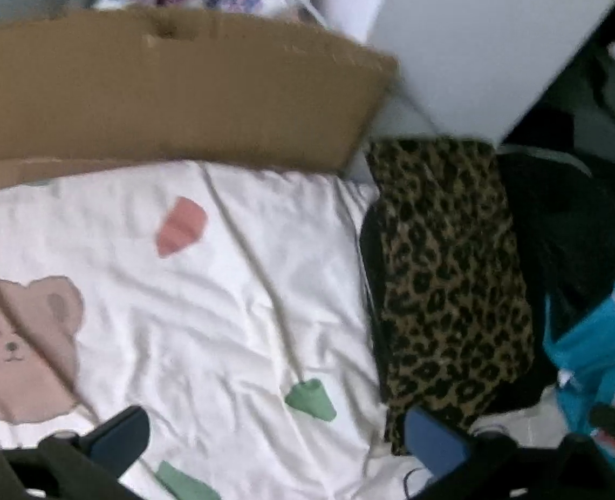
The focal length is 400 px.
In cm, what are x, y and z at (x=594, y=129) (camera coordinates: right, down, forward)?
(51.2, -23.9, 56.1)

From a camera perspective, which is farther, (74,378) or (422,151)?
(422,151)

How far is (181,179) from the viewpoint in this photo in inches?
17.74

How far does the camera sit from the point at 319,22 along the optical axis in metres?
0.359

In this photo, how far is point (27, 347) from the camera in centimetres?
32.8

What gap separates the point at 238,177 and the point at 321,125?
11.7 centimetres

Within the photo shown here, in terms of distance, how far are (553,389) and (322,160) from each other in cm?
43.1

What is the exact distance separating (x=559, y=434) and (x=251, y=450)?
40.4cm

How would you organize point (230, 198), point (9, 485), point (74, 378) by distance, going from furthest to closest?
point (230, 198) > point (74, 378) > point (9, 485)

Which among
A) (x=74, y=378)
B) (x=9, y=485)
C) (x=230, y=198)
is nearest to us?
(x=9, y=485)

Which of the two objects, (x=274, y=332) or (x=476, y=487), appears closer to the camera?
(x=476, y=487)

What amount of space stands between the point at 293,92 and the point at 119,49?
183mm

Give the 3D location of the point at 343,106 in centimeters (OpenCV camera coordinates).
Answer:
(3.8, -15.0, 39.8)

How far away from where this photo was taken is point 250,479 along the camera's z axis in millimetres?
326

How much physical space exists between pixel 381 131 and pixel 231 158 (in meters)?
0.185

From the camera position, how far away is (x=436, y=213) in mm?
419

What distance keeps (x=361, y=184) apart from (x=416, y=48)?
208 millimetres

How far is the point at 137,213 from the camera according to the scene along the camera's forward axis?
0.423 metres

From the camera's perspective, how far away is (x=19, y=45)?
0.994ft

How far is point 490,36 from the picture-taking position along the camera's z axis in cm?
33.2

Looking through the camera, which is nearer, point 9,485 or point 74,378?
point 9,485

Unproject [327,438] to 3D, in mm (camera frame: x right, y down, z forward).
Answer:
(21, 182, 359)

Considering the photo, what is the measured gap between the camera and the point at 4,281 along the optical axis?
0.352 metres
